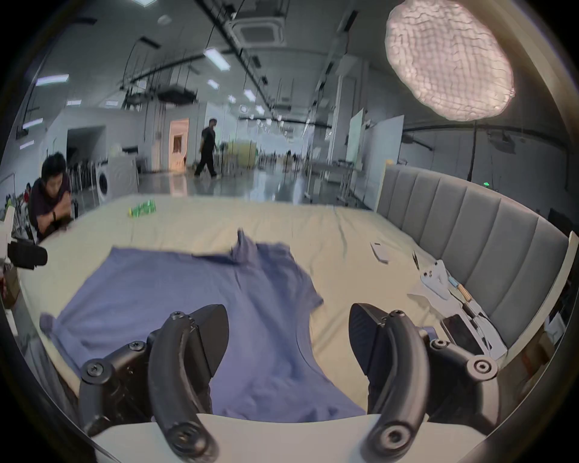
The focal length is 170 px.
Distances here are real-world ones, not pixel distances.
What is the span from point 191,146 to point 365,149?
6405 mm

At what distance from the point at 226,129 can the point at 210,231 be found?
24.279 ft

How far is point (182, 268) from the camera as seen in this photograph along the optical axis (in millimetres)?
391

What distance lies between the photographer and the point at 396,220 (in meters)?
0.85

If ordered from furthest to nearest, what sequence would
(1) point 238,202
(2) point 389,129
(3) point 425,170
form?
(2) point 389,129 → (1) point 238,202 → (3) point 425,170

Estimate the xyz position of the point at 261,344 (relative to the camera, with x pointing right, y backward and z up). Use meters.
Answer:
(-0.048, -0.251, -0.193)

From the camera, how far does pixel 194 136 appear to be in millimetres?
5584

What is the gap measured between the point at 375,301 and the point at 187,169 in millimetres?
7601

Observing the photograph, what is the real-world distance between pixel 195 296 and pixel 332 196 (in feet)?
12.80

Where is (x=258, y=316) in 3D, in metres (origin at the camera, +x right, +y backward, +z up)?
(-0.060, -0.305, -0.166)

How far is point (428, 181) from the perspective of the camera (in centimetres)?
60.1

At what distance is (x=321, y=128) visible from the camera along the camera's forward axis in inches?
242.82

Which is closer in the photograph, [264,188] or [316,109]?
[264,188]

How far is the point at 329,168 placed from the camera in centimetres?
306.6

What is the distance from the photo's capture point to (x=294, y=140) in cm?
645.3

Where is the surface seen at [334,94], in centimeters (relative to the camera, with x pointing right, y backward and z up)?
(174.0, -514.5, 536.4)

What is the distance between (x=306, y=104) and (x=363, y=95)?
260.6 centimetres

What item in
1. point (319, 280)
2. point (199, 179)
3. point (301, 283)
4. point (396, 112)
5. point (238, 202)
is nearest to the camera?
point (301, 283)

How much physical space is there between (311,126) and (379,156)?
15.008ft

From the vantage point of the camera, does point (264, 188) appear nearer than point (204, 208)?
No

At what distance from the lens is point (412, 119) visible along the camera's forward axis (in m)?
5.34

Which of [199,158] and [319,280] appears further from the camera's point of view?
[199,158]

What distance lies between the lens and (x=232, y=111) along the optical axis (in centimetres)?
591.2
